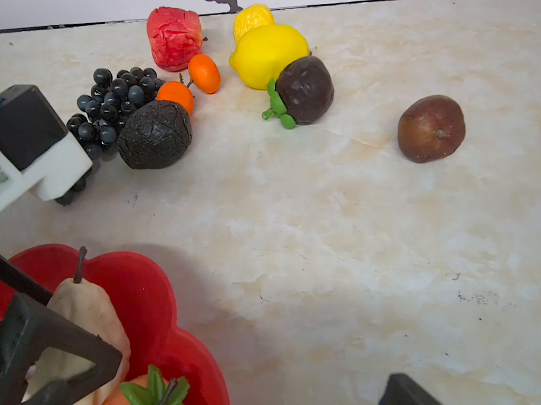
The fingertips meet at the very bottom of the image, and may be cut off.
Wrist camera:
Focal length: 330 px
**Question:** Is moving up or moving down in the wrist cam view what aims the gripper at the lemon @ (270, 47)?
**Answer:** up

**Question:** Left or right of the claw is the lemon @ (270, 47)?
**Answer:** right

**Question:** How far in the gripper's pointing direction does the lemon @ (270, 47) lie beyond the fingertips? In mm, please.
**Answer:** 325 millimetres

